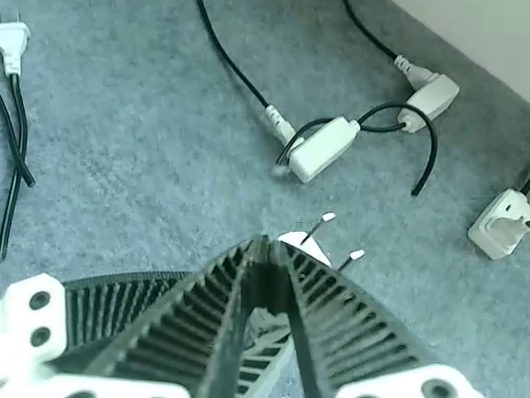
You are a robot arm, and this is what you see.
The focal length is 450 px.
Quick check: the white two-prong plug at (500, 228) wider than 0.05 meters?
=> no
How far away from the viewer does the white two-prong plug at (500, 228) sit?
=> Approximately 0.325 meters.
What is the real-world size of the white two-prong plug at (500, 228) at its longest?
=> It's about 0.048 meters long.
